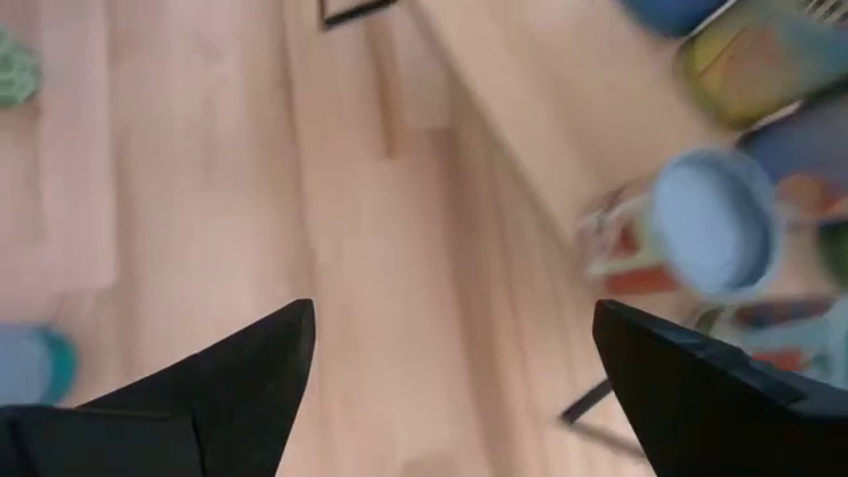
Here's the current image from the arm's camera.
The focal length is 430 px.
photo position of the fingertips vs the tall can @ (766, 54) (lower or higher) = Lower
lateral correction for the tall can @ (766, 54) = Right
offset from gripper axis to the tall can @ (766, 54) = Right: 161 millimeters and up: 68 millimeters
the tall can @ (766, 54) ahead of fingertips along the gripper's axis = 136 millimeters
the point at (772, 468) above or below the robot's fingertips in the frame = Below
